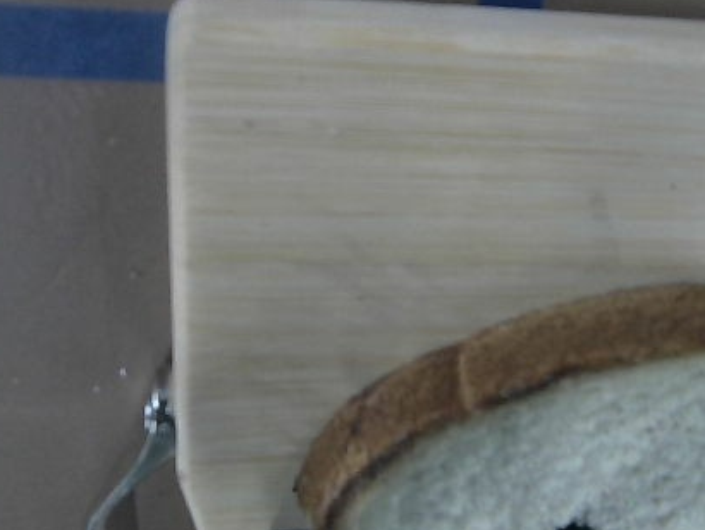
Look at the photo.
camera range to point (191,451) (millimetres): 134
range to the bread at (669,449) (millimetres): 131
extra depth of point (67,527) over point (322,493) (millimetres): 28
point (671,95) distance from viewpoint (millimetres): 113
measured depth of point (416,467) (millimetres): 125
